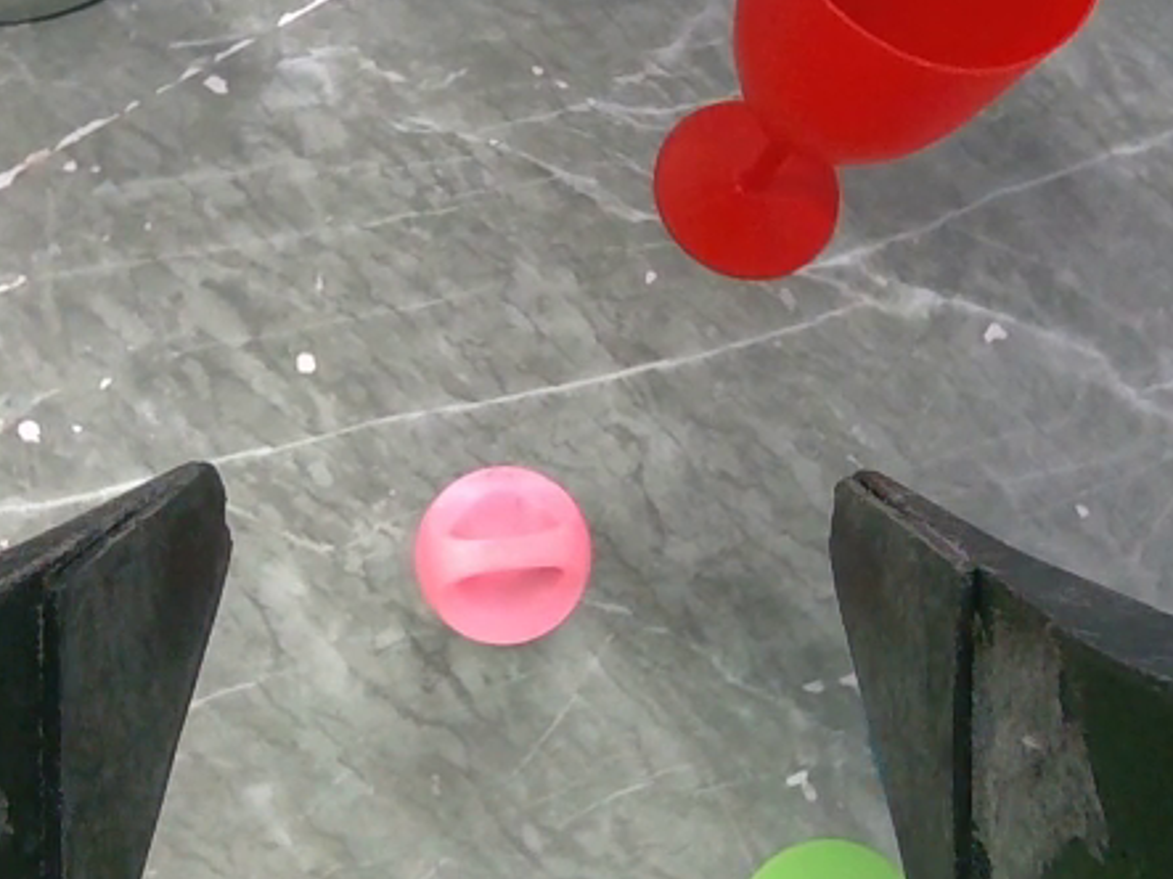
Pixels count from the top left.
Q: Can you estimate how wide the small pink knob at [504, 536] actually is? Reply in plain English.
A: The real-world width of the small pink knob at [504, 536] is close to 1.6 in.
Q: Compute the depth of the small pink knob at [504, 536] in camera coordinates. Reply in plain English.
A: The depth at the small pink knob at [504, 536] is 9.3 in.
